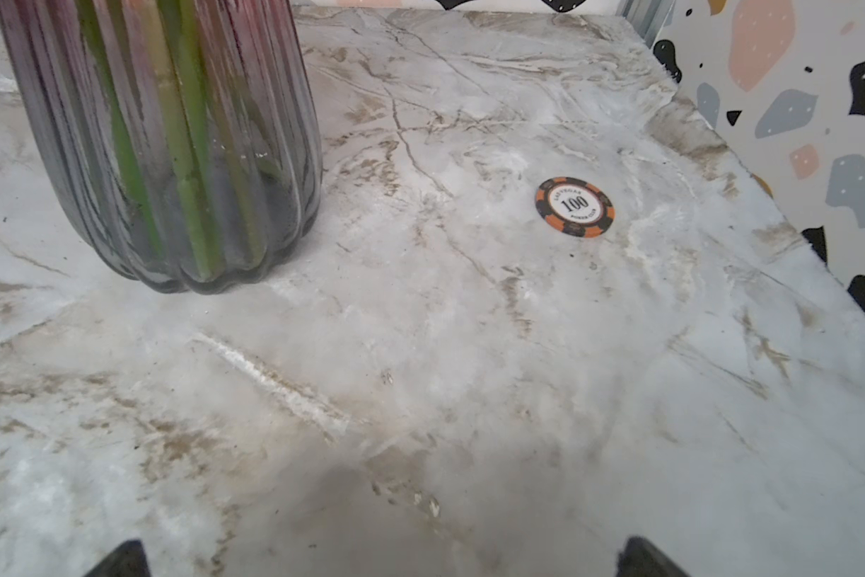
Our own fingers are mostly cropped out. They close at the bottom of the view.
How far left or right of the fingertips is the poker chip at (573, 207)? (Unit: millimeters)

94 to the right

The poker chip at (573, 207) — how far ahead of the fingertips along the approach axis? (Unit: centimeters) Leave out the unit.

17

